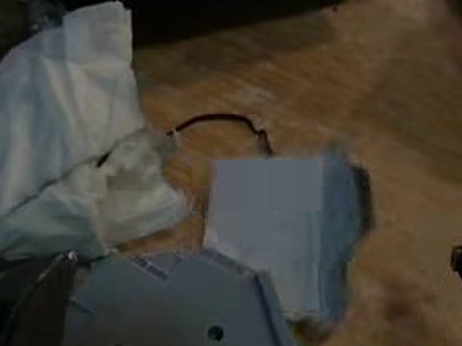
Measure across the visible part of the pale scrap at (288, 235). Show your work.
Real size ≈ 3.2 cm
Endpoints: (205, 226), (358, 243)
Apparent size = √((358 - 205)² + (243 - 226)²) = 154 px
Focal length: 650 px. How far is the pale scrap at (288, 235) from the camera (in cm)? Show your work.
Depth = focal length · real size / apparent size = 650 · 3.2 / 154 = 13.5 cm
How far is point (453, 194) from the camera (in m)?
0.162
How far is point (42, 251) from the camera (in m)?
0.117
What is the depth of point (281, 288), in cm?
12.5
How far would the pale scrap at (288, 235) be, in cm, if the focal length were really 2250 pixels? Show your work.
Depth = focal length · real size / apparent size = 2250 · 3.2 / 154 = 46.8 cm
